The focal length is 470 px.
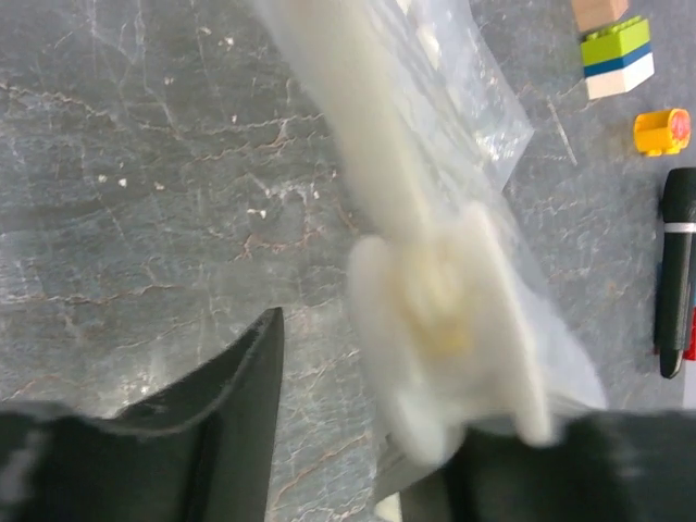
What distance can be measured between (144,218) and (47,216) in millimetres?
33

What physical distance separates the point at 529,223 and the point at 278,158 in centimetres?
22.1

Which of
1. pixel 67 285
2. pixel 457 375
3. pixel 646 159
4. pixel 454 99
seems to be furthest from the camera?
pixel 646 159

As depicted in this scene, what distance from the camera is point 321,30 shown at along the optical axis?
229mm

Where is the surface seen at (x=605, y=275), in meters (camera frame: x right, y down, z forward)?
(0.245, 0.014, 0.450)

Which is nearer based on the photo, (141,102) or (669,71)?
(141,102)

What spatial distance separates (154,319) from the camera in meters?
0.18

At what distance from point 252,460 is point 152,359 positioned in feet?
0.37

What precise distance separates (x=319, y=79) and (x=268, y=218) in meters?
0.07

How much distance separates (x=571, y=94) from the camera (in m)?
0.40

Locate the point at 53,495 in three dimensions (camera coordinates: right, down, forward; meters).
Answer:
(-0.022, 0.017, 0.034)

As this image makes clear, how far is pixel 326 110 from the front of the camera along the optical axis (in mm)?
234

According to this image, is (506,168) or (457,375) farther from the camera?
(506,168)

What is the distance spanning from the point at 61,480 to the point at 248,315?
0.18 m

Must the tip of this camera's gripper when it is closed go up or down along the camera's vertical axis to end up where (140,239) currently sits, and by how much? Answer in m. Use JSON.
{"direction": "up", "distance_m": 0.027}

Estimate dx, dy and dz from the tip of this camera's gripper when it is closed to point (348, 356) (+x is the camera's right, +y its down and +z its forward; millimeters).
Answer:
(5, 31, 99)

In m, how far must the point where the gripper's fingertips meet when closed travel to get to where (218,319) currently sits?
0.07

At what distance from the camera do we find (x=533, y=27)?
1.158ft

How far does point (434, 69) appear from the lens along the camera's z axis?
0.929 feet

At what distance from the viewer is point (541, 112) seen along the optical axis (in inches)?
14.32

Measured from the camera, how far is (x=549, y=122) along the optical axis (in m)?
0.37

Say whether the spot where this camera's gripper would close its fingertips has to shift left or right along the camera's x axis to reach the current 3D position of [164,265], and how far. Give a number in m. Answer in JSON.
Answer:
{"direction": "left", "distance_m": 0.069}

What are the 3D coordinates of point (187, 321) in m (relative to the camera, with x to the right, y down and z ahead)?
(-0.066, 0.025, 0.193)

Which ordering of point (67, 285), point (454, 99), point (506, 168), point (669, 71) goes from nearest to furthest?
point (67, 285), point (454, 99), point (506, 168), point (669, 71)

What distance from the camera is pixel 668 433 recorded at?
3.3 cm

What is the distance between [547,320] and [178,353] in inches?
11.78

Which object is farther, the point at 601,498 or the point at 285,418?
the point at 285,418
